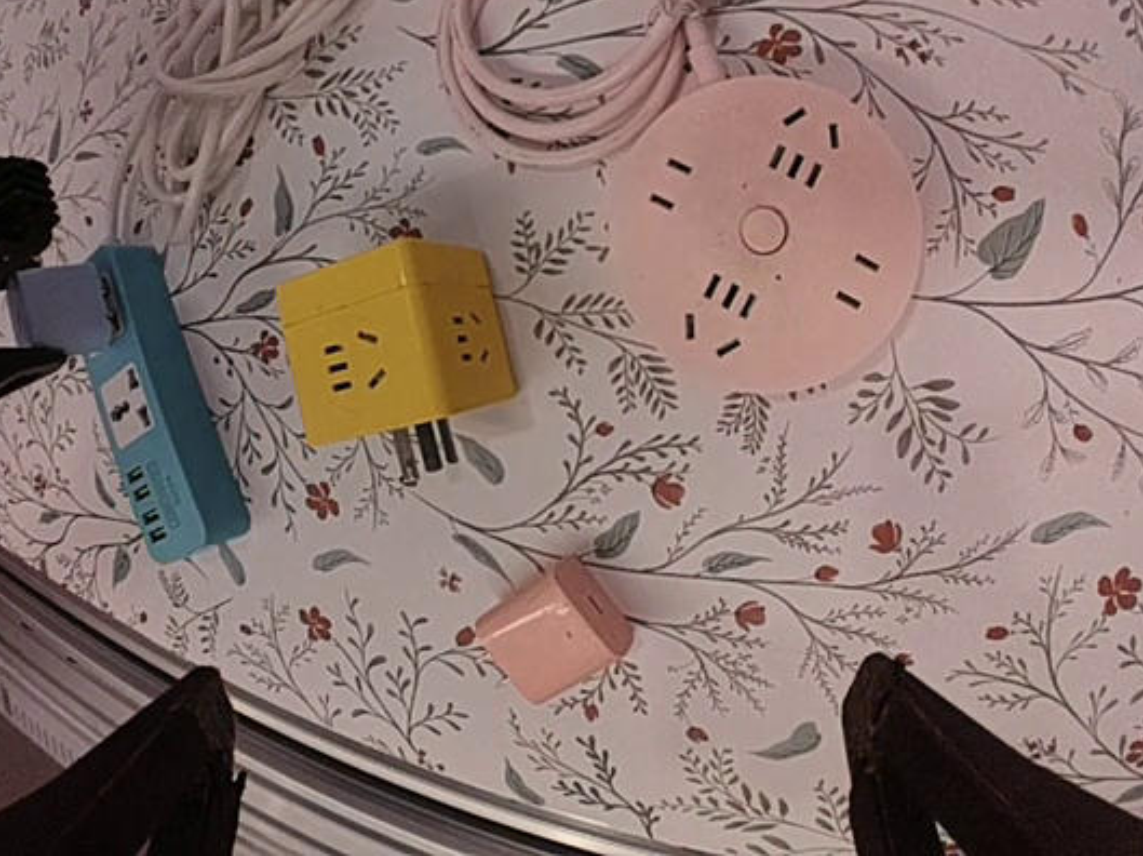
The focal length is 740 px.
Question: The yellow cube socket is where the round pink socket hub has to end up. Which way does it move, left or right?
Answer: Left.

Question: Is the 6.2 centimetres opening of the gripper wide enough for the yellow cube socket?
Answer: No.

